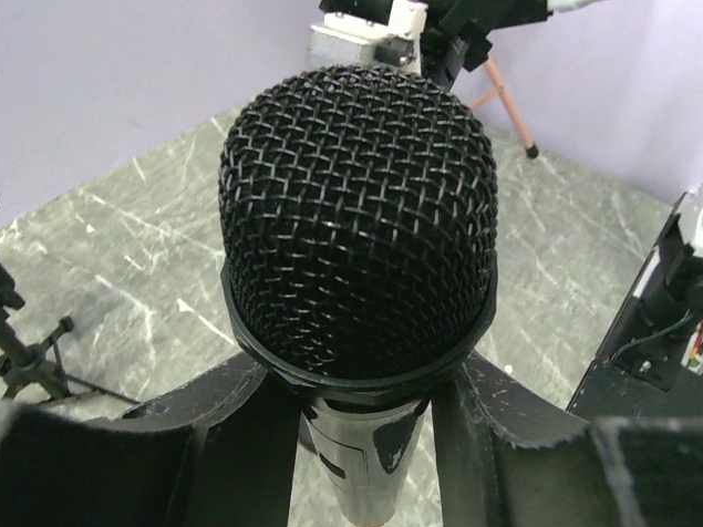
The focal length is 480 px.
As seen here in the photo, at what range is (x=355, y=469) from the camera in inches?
5.35

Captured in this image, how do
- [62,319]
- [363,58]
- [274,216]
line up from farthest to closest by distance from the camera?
[62,319] → [363,58] → [274,216]

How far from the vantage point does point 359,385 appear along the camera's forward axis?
3.04 inches

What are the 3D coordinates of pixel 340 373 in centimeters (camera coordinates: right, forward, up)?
(-0.2, 7.7, -1.8)

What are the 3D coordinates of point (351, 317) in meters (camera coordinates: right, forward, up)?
(0.000, 0.070, -0.008)

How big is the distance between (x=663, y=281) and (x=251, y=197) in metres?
0.575

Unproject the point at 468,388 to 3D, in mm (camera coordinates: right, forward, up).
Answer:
(22, 87, -23)

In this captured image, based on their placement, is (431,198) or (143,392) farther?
(143,392)

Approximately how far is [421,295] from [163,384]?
50.8 cm

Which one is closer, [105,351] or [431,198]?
[431,198]

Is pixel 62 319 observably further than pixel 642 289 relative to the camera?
No

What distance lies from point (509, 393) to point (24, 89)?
72.9cm

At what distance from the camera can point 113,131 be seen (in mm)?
727

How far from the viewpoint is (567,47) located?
72.3 cm

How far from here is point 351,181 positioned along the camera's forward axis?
6.4 centimetres

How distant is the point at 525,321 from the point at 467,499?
21.42 inches

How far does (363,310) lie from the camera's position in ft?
0.226

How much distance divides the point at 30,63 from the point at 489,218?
0.718m

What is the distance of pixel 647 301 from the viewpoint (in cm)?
54.6

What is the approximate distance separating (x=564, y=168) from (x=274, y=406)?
79.1cm

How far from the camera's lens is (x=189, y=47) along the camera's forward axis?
75.7 cm

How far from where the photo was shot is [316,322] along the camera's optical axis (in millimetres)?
71

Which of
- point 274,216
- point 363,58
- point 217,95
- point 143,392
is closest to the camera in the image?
point 274,216
